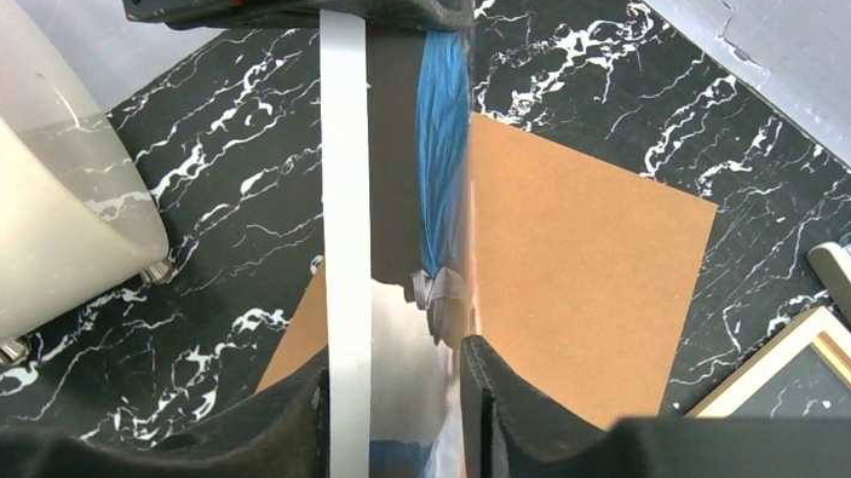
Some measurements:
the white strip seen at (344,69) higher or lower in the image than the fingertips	higher
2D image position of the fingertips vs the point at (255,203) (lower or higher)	lower
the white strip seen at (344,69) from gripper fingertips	7 centimeters
